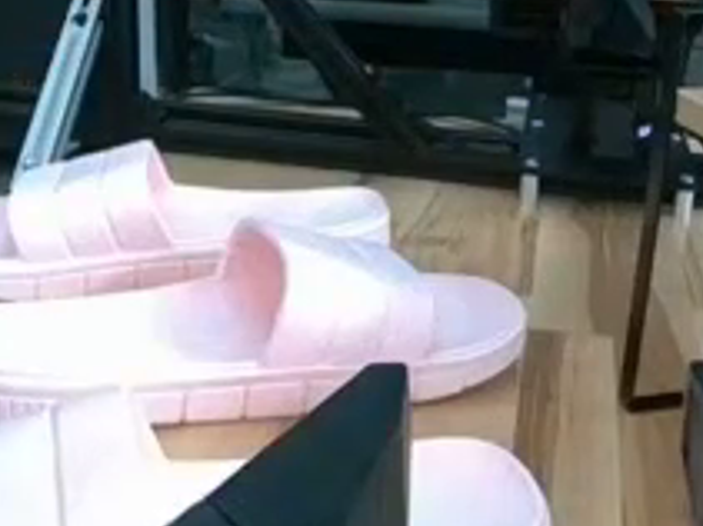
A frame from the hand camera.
Query: Which one is closer up, the spot at pixel (634,78) or the spot at pixel (354,347)?
Result: The spot at pixel (354,347)
Query: please estimate depth for the spot at pixel (684,58)
Answer in cm. Round it. Say it as you would aloud.
Result: Forty-six centimetres
Query: If I'm looking through this camera, how far away is the spot at pixel (184,331), in cm? Round it. Say it as you would aloud.
Result: Forty-eight centimetres
Query: Could you work out the distance between the spot at pixel (404,324) and the spot at pixel (634,78), in cm? Round it. Say it as you would aloud.
Result: Thirty-four centimetres
Query: Which is closer: the spot at pixel (404,324), the spot at pixel (264,204)?
Result: The spot at pixel (404,324)
